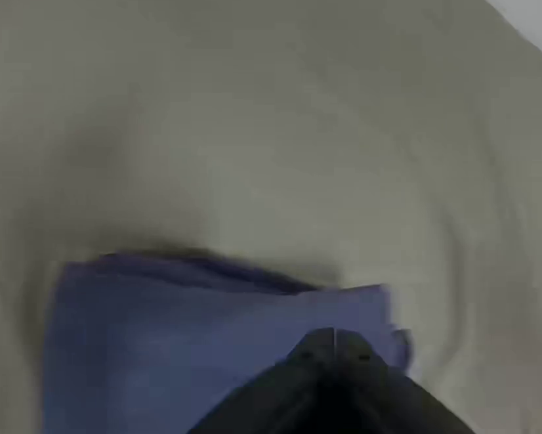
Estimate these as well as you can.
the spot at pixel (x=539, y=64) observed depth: 0.943 m.
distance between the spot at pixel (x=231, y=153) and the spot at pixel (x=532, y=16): 1.220 m.
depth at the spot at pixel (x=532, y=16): 0.892 m.
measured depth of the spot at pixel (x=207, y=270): 0.254 m.
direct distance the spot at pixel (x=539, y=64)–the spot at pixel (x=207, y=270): 1.274 m.
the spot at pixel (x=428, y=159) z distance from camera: 0.413 m.
